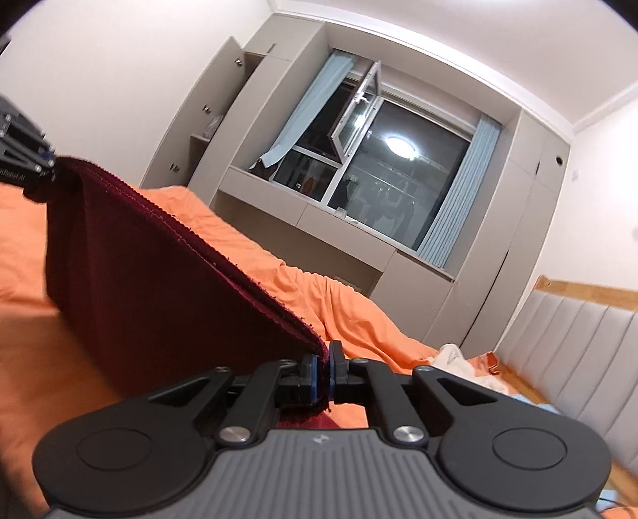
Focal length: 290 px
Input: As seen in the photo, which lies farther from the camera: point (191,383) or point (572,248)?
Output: point (572,248)
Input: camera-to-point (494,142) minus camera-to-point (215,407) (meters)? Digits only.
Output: 2.10
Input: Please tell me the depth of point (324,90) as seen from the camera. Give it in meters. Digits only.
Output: 2.32
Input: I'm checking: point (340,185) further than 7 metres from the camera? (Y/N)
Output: N
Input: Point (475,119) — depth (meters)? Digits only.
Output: 2.24
